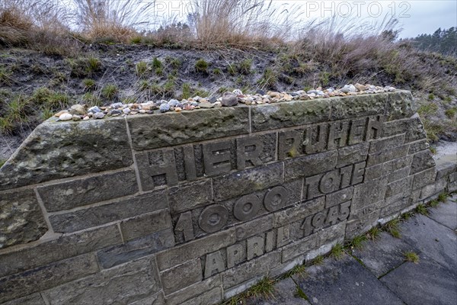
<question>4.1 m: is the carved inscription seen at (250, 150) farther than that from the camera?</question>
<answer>no</answer>
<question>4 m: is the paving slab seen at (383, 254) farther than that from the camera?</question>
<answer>no</answer>
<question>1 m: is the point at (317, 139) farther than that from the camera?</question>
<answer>yes</answer>
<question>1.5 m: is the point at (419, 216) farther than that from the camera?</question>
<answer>yes</answer>
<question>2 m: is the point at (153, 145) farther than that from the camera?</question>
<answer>no</answer>
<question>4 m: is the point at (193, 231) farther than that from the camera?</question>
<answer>no</answer>
